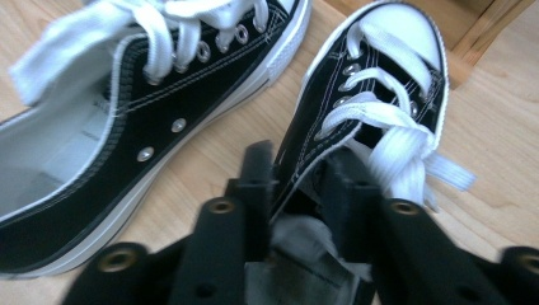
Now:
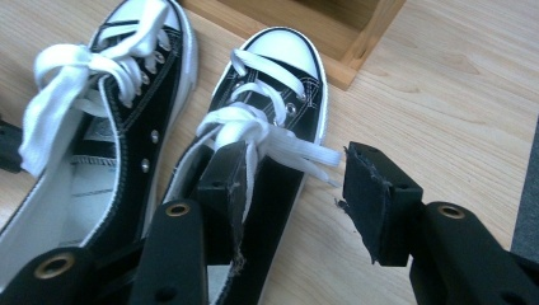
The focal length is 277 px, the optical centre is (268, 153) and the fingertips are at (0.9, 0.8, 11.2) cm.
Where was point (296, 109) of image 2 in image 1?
[417, 111]
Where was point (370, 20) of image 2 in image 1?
[492, 4]
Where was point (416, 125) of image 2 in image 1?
[537, 144]
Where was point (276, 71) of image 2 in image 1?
[405, 58]
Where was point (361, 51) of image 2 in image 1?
[480, 42]
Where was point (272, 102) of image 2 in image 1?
[397, 98]
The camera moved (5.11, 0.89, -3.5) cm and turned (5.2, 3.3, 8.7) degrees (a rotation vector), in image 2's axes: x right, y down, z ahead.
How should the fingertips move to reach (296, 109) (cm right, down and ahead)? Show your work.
In image 1: (417, 111)
Lens distortion: small
With the camera's turn undone = (417, 111) rotated by (-5.2, -3.3, -8.7) degrees = (390, 117)
Shift in x = 390 - 296 = 94 px
Pixels from centre = 390 - 268 = 122 px
Depth = (focal length * move right - pixels from centre * move ahead) / shift = (277 * 5.11 - 122 * (-3.5)) / 94 = (1415.47 - (-427)) / 94 = 1842.47 / 94 = 19.6 cm
Right of the camera = (x - centre x) * depth / focal length = (296 - 268) * 19.6 / 277 = 2.0 cm
Down from the camera = (y - centre y) * depth / focal length = (109 - 153) * 19.6 / 277 = -3.1 cm
Offset = (right, down, depth) - fingertips = (2.0, -3.1, 19.6) - (0.9, 0.8, 11.2) = (1.1, -3.9, 8.4) cm
Between the fingers? no
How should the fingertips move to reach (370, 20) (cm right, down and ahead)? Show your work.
In image 1: (492, 4)
Lens distortion: small
With the camera's turn undone = (492, 4) rotated by (-5.2, -3.3, -8.7) degrees = (437, 12)
Shift in x = 437 - 370 = 67 px
Pixels from centre = 437 - 268 = 169 px
Depth = (focal length * move right - pixels from centre * move ahead) / shift = (277 * 5.11 - 169 * (-3.5)) / 67 = (1415.47 - (-591.5)) / 67 = 2006.97 / 67 = 30.0 cm
Right of the camera: about 11.2 cm
Down from the camera: about -14.5 cm
Offset = (right, down, depth) - fingertips = (11.2, -14.5, 30.0) - (0.9, 0.8, 11.2) = (10.3, -15.3, 18.8) cm
Between the fingers? no
